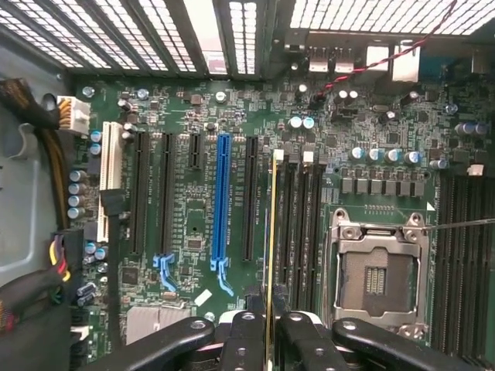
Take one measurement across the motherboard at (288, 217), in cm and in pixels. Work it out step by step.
Physical span ≈ 31.0 cm
Edges: (72, 219), (487, 217)
Span in the image = √((487 − 72)² + (219 − 217)²) = 415 px
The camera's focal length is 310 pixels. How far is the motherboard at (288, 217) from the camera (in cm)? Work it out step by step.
Depth = focal length × physical span / span in the image = 310 × 31.0 / 415 = 23.2 cm
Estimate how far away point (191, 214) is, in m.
0.228
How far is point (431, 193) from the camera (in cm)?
22.4
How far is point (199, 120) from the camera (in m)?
0.228
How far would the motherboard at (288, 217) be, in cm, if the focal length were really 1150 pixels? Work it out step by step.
Depth = focal length × physical span / span in the image = 1150 × 31.0 / 415 = 85.9 cm
